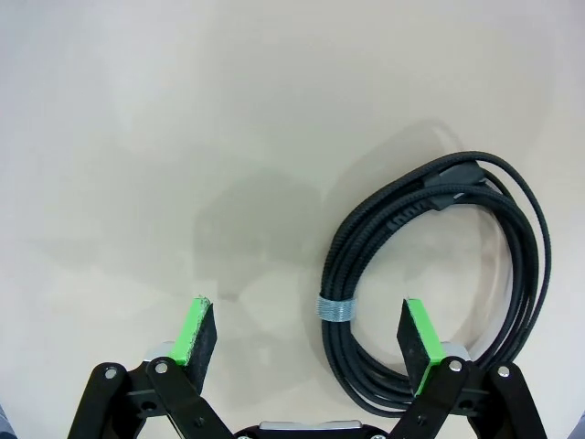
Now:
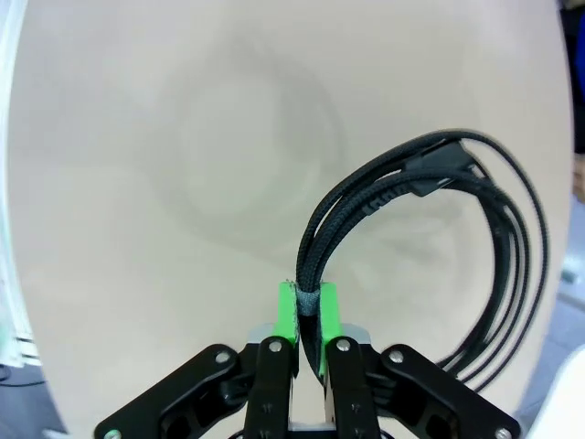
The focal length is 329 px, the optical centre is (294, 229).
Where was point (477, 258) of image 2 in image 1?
[565, 242]
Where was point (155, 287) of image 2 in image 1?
[104, 258]
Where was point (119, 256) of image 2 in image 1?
[58, 209]
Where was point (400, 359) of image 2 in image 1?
on the gripper
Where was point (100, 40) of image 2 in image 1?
out of view
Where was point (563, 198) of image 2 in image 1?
out of view
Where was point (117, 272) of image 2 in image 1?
[56, 232]
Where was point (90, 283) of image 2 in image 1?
[24, 247]
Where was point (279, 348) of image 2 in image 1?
on the gripper
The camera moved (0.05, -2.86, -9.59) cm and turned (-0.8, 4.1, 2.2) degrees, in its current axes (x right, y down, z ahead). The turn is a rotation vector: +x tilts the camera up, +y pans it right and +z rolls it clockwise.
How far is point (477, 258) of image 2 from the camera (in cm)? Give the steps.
In image 1: (565, 242)
Lens distortion: too large to triangulate
Depth ≈ 28.3 cm
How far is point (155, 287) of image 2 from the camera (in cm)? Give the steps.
In image 1: (104, 258)
Lens distortion: too large to triangulate
Depth ≈ 23.8 cm
